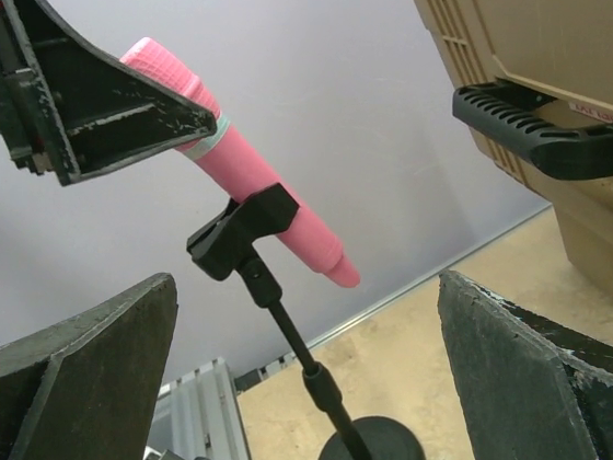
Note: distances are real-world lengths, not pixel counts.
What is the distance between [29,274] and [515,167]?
567 mm

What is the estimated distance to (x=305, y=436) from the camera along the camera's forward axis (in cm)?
53.6

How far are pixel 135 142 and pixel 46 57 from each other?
5.4cm

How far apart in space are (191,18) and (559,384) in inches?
22.21

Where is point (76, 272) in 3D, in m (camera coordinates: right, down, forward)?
(-0.293, 0.053, 0.603)

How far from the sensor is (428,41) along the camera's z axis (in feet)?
2.04

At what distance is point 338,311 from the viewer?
72.0 cm

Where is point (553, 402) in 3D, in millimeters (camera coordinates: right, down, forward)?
(41, 28, 78)

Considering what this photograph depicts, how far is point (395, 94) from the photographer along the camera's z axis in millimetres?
635

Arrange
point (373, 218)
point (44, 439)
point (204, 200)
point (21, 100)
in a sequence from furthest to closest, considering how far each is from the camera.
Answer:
point (373, 218) > point (204, 200) > point (21, 100) > point (44, 439)

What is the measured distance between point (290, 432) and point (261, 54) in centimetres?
44.9

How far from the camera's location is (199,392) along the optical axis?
0.66m

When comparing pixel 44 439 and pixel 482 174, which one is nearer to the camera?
pixel 44 439

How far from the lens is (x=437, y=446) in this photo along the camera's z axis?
1.512 feet

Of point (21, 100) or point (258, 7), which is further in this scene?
point (258, 7)

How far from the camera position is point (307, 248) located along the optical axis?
341 mm

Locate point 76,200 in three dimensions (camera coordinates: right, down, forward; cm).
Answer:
(-27.9, -3.5, 57.3)

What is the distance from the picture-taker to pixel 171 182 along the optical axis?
596mm

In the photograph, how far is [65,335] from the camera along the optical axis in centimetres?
9.2

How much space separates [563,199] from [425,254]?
1.234 ft

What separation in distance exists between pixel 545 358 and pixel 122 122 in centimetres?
21.6

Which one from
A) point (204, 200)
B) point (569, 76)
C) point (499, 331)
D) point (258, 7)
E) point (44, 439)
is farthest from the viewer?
point (204, 200)

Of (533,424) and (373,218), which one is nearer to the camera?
(533,424)
